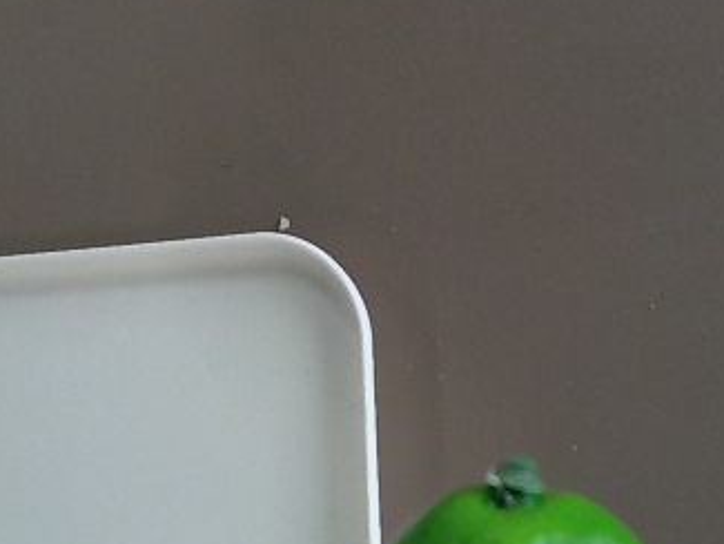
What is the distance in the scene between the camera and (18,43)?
366mm

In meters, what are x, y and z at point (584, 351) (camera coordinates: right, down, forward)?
(0.064, 0.023, 0.293)

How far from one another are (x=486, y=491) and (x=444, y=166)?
0.190 meters

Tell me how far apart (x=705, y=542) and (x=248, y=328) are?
0.150 meters

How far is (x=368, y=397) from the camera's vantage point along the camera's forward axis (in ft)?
1.013

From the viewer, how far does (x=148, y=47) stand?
1.145 ft

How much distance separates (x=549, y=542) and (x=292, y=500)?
0.665ft

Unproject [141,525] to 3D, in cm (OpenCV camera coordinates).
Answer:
(-7.0, 8.1, 33.3)

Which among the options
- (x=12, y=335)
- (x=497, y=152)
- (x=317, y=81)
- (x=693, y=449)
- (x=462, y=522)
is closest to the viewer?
(x=462, y=522)

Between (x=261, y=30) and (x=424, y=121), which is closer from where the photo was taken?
(x=424, y=121)

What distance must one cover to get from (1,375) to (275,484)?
0.106 meters

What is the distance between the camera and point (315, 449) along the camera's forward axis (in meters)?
0.315

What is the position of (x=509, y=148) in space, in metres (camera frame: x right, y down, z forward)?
(0.044, -0.037, 0.305)

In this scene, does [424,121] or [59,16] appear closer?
[424,121]

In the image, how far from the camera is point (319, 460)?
31.4 centimetres

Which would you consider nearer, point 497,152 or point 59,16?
point 497,152

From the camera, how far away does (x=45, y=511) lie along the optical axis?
0.344 meters

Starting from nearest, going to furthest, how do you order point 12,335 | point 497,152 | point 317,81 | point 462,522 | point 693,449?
point 462,522 → point 693,449 → point 497,152 → point 317,81 → point 12,335

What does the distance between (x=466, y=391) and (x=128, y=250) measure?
117 millimetres

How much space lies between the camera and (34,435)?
34.8 centimetres

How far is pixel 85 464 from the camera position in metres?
0.341

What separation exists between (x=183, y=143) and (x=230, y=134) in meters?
0.017

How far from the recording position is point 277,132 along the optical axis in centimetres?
33.1
